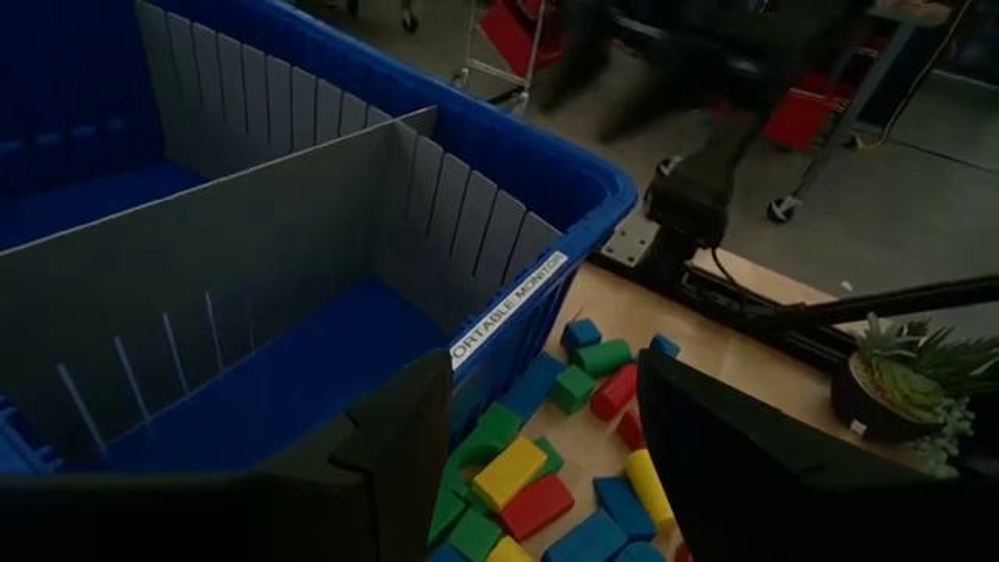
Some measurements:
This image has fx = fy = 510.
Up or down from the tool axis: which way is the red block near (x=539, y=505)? Shift down.
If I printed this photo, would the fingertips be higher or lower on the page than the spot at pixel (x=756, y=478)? The fingertips are higher in the photo.
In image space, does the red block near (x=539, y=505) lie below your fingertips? Yes.
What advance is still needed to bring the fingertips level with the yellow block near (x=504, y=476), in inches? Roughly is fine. About 9 inches along the axis.
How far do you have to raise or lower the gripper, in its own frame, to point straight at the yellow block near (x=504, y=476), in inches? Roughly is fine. It's 9 inches down.
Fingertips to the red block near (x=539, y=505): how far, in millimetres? That's about 324 millimetres.
